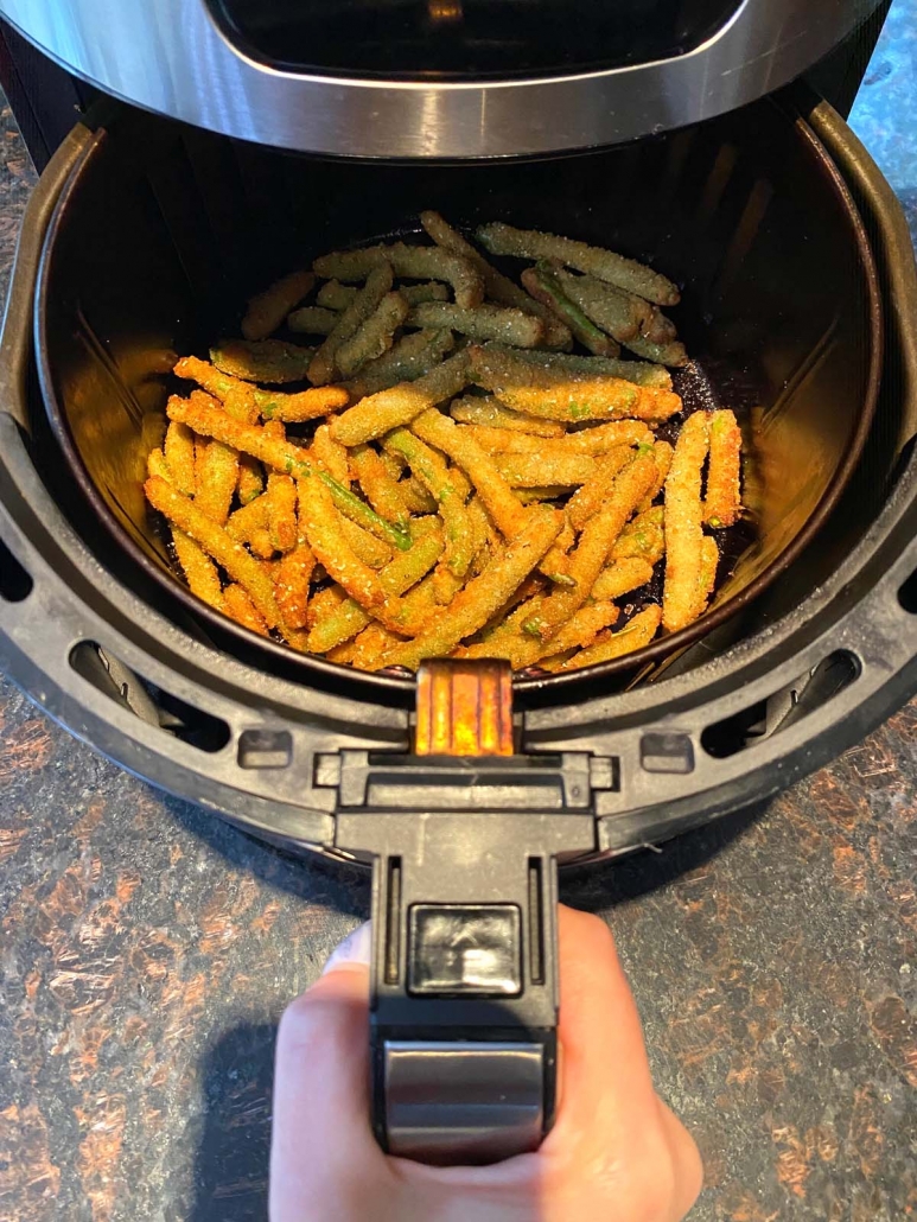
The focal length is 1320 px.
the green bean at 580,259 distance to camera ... 40.3 centimeters
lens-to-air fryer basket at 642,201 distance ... 39.6 centimeters
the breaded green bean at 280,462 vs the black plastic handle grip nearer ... the black plastic handle grip
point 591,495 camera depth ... 36.7 centimeters
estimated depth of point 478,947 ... 23.6 centimeters
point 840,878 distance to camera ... 34.8 centimeters
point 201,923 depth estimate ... 34.3 centimeters
